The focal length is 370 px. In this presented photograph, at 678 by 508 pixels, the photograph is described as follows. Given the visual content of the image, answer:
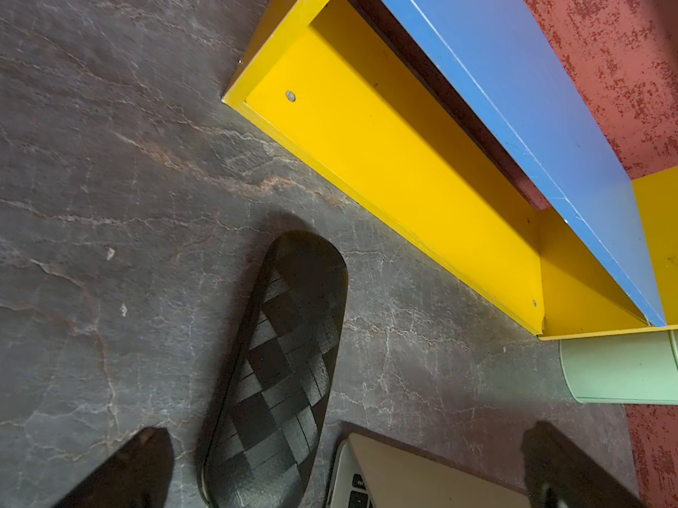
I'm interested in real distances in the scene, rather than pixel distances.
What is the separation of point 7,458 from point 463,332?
0.367 metres

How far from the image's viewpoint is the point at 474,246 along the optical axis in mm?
443

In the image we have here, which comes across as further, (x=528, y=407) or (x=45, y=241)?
(x=528, y=407)

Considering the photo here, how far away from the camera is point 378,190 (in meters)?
0.346

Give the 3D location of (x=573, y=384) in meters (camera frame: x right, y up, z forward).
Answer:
(0.348, -0.180, 0.549)

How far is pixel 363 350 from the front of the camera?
30.4 centimetres

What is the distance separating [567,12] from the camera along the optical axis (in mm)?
410

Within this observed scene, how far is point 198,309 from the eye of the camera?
0.731 feet

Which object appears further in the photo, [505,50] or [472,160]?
[472,160]

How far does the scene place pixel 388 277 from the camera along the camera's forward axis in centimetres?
34.4

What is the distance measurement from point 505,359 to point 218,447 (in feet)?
1.221

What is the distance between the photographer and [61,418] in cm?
17.4

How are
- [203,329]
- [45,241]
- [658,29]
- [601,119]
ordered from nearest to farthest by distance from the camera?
[45,241], [203,329], [658,29], [601,119]

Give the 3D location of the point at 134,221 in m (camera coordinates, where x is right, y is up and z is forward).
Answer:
(-0.116, 0.018, 0.211)

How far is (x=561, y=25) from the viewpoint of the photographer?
0.423m

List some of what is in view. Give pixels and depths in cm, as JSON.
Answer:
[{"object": "black oval case", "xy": [279, 379], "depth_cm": 20.7}]

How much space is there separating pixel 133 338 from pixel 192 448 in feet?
0.209
